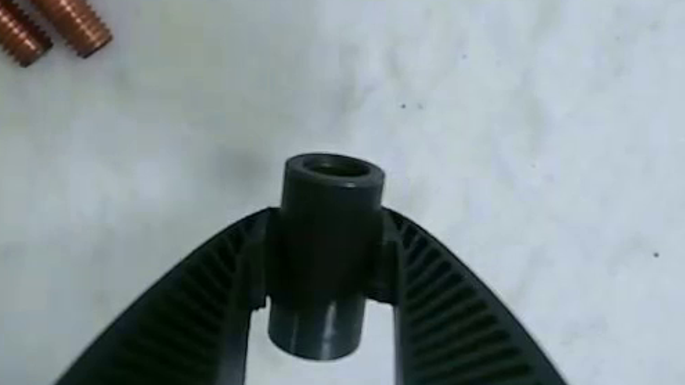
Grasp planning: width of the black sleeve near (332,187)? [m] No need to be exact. 0.02 m or so.
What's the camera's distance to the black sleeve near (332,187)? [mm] About 116 mm from the camera.
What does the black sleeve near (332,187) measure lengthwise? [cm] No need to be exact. It comes to about 4 cm.
